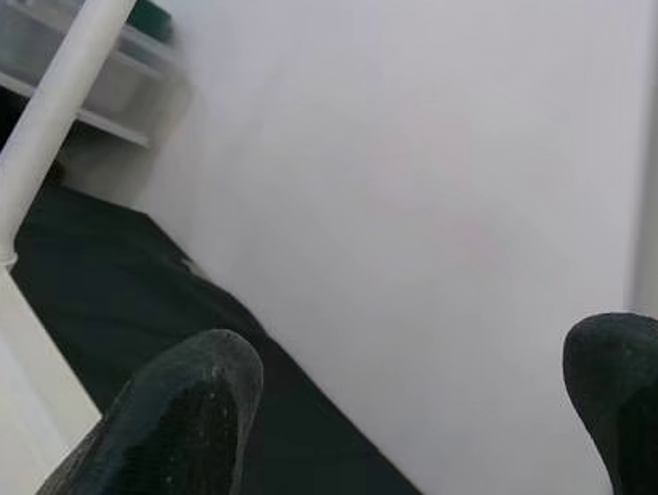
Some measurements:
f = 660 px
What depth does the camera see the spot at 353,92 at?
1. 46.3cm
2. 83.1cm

2.

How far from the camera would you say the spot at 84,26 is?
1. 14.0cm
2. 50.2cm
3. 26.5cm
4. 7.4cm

2.

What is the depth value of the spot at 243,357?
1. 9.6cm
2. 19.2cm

1.

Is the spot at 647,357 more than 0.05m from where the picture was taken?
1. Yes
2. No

1.

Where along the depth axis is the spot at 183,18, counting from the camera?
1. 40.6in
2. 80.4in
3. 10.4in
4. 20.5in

1.

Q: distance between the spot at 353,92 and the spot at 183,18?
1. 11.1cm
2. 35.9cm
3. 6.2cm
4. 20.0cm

2.

